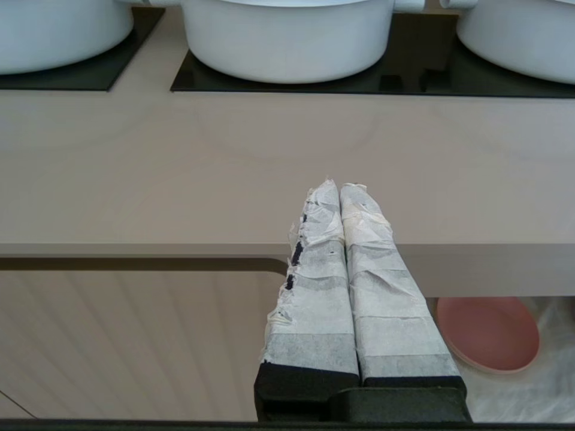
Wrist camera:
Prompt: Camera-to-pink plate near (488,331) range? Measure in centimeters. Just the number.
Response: 72.5

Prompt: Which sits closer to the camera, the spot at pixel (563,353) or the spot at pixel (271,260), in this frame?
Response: spot at pixel (271,260)

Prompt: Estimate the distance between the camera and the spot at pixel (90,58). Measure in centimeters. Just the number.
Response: 59.8

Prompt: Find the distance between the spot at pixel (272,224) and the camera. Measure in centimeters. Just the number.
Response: 35.2

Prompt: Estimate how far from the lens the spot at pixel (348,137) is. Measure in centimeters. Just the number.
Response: 45.4

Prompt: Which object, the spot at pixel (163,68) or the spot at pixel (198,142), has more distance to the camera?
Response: spot at pixel (163,68)

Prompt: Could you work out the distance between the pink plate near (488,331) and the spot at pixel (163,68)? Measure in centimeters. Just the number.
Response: 73.6

